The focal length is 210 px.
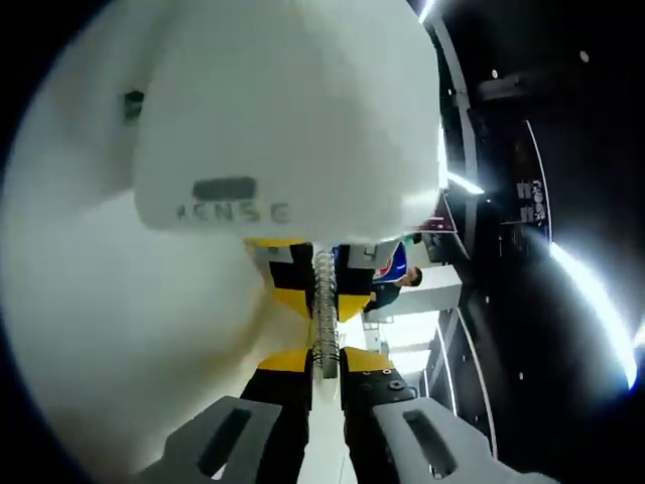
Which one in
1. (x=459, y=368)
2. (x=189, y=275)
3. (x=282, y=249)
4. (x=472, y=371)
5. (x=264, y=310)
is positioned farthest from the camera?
(x=459, y=368)

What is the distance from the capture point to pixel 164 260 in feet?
0.22

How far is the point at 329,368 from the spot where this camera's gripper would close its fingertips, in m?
0.03

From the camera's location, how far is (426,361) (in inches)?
183.00

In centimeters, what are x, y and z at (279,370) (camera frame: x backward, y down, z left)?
(-7.6, 5.0, 1.9)

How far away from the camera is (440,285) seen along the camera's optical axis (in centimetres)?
372.7

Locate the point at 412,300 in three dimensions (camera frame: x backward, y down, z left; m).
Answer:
(-3.900, 1.017, -1.719)

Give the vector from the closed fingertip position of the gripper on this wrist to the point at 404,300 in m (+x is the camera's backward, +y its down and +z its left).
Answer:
(-3.782, 0.952, -1.534)

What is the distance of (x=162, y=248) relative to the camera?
6.6cm

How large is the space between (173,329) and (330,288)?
0.324 ft

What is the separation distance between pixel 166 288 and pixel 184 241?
0.91 inches

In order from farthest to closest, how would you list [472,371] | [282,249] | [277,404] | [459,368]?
1. [459,368]
2. [472,371]
3. [282,249]
4. [277,404]

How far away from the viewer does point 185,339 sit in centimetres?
6.9

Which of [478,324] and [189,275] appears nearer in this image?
[189,275]

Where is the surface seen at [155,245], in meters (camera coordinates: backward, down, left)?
(-0.063, -0.002, 0.066)

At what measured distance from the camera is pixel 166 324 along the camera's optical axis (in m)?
0.06

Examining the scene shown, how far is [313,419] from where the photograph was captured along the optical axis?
17.6 centimetres

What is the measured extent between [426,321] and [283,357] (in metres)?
5.09

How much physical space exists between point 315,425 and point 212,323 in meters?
0.19

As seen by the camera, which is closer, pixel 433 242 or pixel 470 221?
pixel 433 242

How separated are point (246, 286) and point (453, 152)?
4.26m

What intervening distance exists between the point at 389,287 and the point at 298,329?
6.514 feet

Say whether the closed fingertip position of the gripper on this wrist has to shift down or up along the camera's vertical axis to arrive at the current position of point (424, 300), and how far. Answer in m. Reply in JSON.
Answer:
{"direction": "down", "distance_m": 0.975}

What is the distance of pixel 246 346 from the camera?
0.355 ft

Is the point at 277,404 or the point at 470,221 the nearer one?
the point at 277,404

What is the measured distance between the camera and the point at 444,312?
4.19 metres

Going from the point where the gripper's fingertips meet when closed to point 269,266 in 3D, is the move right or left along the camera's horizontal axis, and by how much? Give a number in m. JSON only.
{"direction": "left", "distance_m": 0.044}
